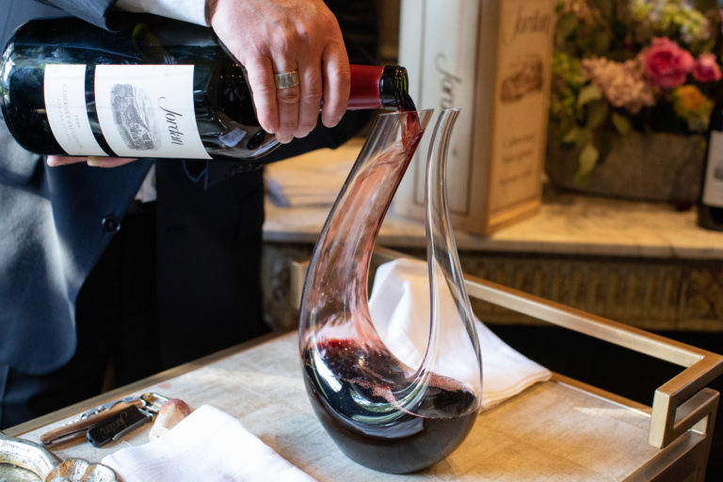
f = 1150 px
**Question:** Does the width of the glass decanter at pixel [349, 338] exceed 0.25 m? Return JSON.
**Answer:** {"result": false}

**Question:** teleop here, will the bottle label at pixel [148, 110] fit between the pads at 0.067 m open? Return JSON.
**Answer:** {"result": false}

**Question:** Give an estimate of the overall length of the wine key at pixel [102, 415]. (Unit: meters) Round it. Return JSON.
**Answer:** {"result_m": 0.12}

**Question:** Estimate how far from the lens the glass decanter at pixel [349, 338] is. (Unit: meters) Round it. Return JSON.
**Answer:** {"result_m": 1.06}

